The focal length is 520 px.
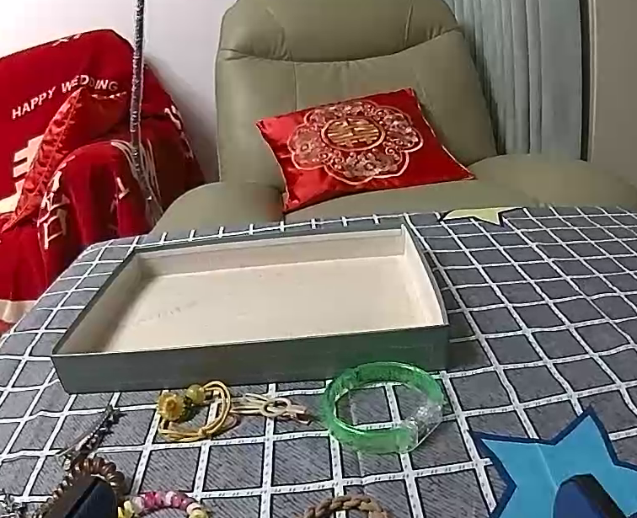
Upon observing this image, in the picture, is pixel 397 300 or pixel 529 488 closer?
pixel 529 488

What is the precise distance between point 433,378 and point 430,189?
0.787 metres

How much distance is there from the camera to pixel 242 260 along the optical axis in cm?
53.7

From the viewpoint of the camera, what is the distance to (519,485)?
9.47 inches

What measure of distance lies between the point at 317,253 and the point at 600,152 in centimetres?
112.8

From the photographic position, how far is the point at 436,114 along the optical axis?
4.560 ft

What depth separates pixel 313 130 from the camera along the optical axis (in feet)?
3.944

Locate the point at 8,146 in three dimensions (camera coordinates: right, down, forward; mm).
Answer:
(-1043, -417, 1512)

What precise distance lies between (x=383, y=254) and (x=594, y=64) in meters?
1.079

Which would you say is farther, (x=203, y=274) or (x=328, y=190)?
(x=328, y=190)

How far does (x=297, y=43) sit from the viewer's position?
140.0cm

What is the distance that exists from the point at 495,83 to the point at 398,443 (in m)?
1.438

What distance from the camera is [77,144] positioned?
116.1cm

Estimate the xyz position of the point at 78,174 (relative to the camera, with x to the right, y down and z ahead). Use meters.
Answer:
(-0.502, -0.190, 1.005)

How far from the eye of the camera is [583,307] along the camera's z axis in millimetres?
404

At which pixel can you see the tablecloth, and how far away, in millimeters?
(516, 348), 361 millimeters

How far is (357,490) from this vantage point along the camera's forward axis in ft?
0.827

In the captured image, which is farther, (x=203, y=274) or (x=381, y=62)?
(x=381, y=62)
